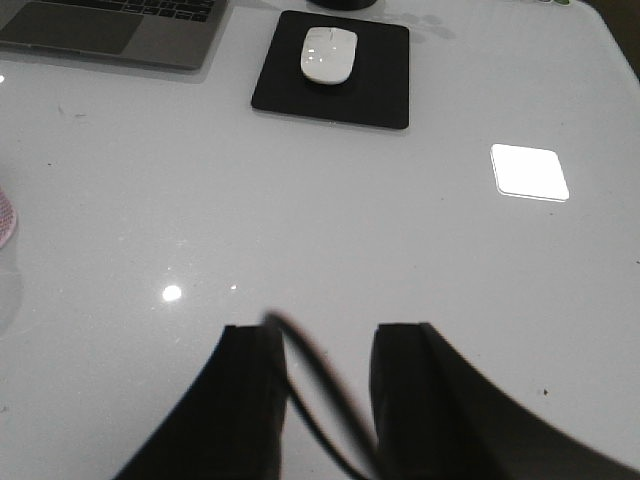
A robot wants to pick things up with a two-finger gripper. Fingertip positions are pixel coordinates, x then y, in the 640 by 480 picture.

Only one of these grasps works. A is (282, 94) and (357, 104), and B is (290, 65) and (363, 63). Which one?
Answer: B

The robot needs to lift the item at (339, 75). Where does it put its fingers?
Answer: [[292, 58], [361, 68]]

